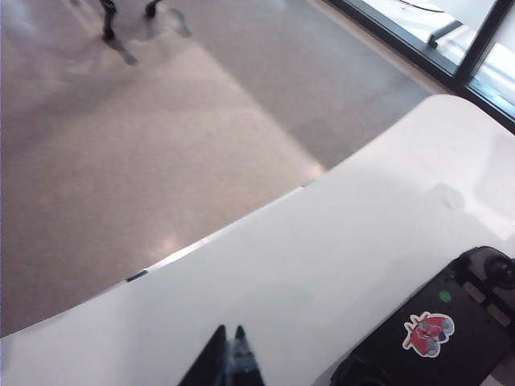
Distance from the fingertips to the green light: 11.5 inches.
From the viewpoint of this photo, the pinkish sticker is 12.2 inches away.
